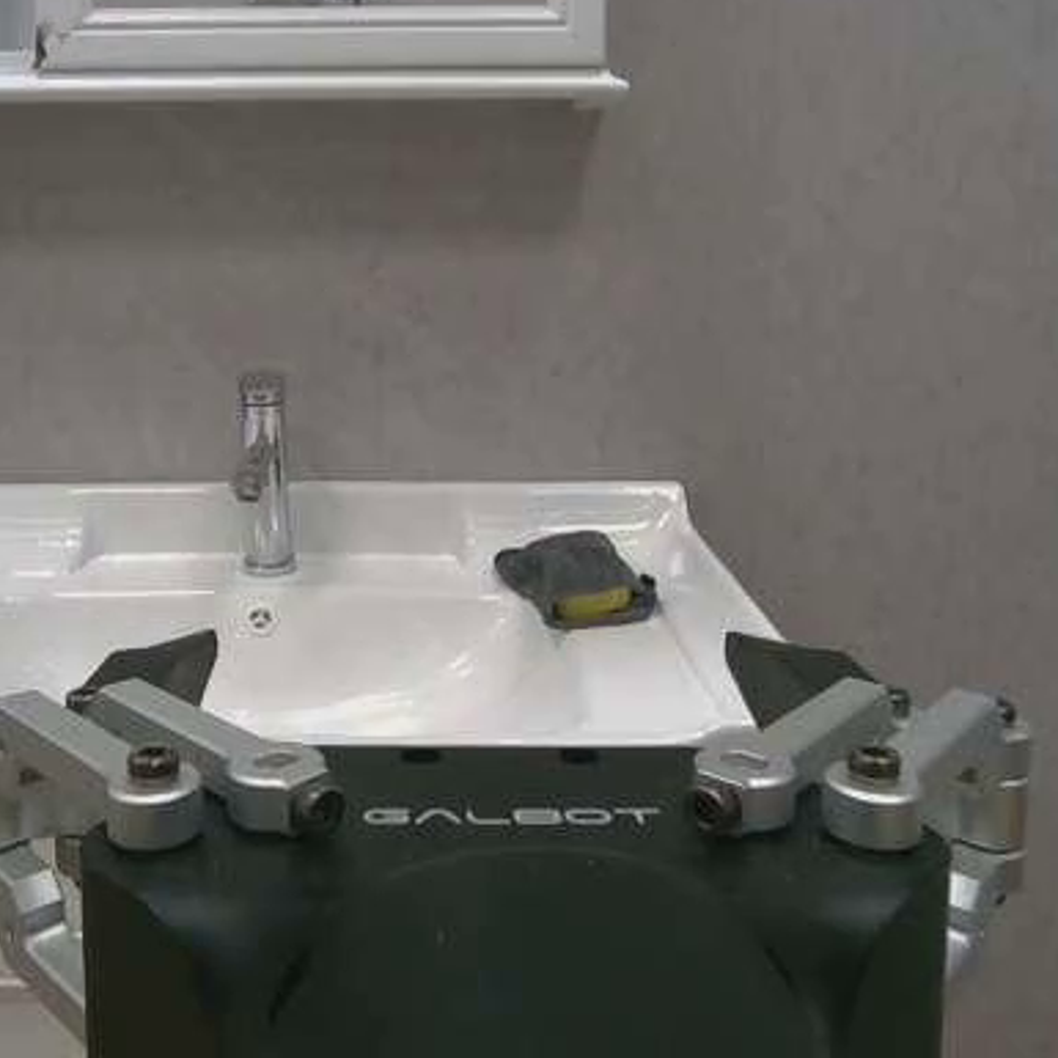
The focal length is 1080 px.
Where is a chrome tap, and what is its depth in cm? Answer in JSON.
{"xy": [259, 482], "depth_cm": 90.7}
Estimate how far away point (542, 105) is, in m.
1.02
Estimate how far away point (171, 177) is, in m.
1.03
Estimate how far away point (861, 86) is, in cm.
101.6
